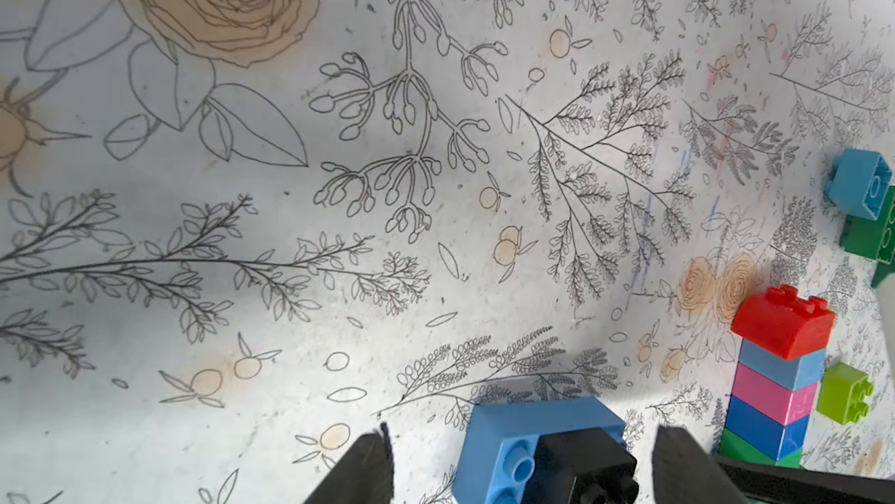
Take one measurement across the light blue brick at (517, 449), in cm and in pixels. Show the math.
Real size ≈ 5.9 cm
Endpoints: (456, 498), (583, 398)
Size in pixels = √((583 − 456)² + (498 − 398)²) = 162 px
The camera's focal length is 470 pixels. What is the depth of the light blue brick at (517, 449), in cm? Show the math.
Distance = focal length × real size ÷ size in pixels = 470 × 5.9 ÷ 162 = 17.1 cm
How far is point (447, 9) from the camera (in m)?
0.14
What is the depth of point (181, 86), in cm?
10.4
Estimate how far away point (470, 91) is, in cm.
14.4
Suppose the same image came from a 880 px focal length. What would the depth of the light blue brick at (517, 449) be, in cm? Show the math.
Distance = focal length × real size ÷ size in pixels = 880 × 5.9 ÷ 162 = 32.0 cm
